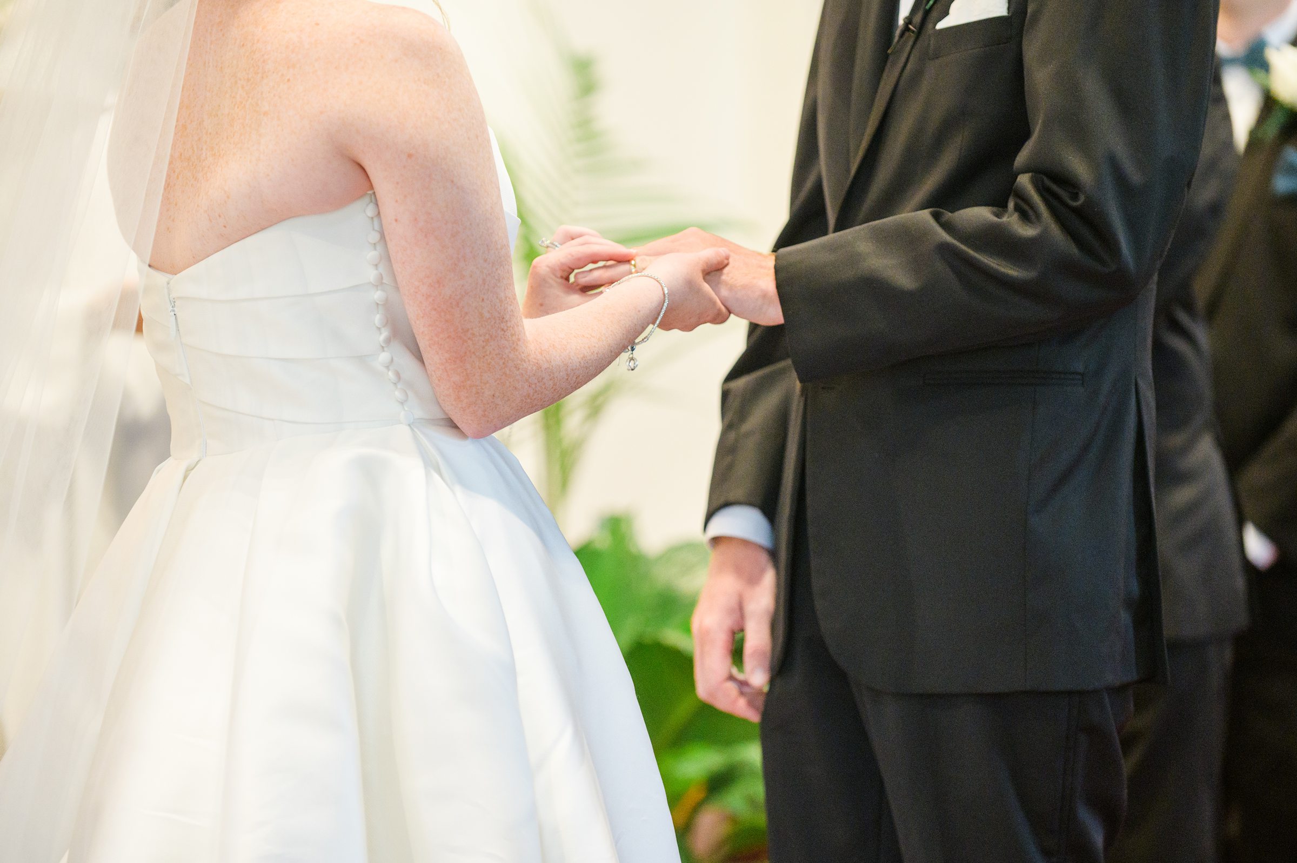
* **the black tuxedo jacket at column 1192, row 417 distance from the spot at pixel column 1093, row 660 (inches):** 22.9
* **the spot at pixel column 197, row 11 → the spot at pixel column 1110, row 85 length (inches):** 23.0
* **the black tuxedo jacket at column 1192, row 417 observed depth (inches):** 64.9
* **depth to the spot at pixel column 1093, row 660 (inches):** 44.8
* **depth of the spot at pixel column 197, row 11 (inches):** 43.1
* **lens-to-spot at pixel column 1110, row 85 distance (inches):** 43.4
